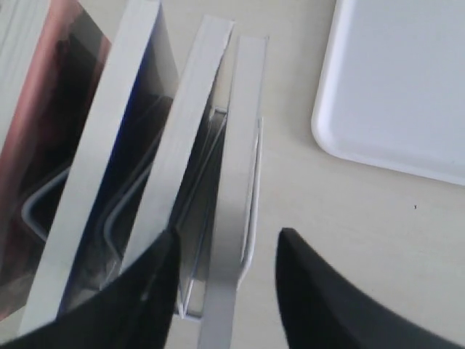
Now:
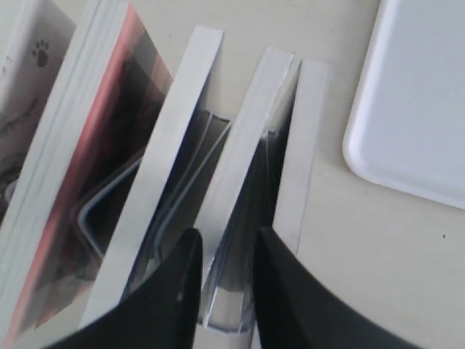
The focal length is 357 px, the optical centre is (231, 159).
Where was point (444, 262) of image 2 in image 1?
[416, 232]
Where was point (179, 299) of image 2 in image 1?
on the gripper
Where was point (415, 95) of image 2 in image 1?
[380, 69]
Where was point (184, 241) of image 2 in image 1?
on the gripper
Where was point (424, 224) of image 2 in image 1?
[395, 196]
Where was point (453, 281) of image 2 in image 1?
[425, 250]
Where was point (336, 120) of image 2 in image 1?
[303, 99]
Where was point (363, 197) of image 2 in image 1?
[334, 174]
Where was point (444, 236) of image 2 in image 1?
[415, 207]
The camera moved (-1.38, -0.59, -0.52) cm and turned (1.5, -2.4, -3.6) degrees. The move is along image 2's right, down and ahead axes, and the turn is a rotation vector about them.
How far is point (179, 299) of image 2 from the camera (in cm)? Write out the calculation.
Same point in image 1: it moves with the camera, so can't triangulate
Depth by eye ≈ 7.6 cm
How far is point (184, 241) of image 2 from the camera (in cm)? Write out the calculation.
Same point in image 1: it moves with the camera, so can't triangulate
Depth by eye ≈ 10.4 cm
